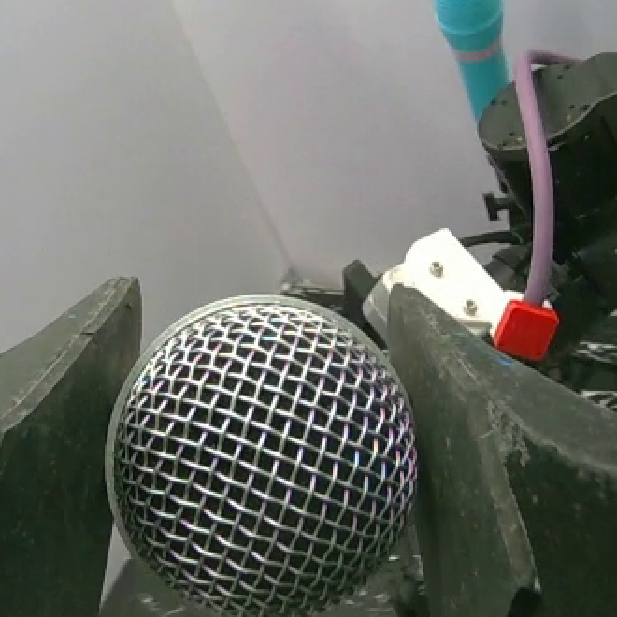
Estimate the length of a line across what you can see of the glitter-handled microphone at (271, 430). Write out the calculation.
Physical size ≈ 4.7 cm
Edge pixels: (212, 611), (313, 305)
Apparent size = sqrt((313 - 212)^2 + (611 - 305)^2) = 322 px
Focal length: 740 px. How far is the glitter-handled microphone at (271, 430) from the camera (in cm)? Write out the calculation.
Depth = focal length * physical size / apparent size = 740 * 4.7 / 322 = 10.8 cm
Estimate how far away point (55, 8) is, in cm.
76.0
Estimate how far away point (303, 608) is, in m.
0.11
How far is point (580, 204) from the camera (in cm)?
32.7
